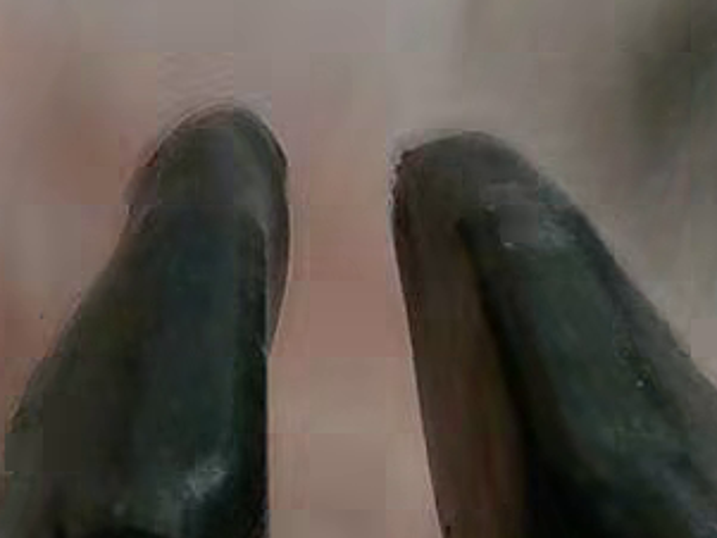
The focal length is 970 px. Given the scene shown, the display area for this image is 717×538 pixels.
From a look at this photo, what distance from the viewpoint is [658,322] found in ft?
0.236

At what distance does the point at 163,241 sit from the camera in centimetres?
7.1

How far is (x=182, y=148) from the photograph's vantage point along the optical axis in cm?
9.3

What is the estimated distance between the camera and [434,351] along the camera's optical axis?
7.6 cm

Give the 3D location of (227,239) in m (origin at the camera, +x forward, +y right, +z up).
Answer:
(0.075, -0.010, 0.002)

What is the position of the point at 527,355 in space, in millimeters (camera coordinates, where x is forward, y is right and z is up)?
(65, 11, -5)

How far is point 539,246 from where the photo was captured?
0.072 m

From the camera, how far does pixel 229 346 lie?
0.224 ft

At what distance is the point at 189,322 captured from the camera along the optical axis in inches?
2.64

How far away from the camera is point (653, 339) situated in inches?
2.69

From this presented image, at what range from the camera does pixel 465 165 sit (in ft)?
0.268
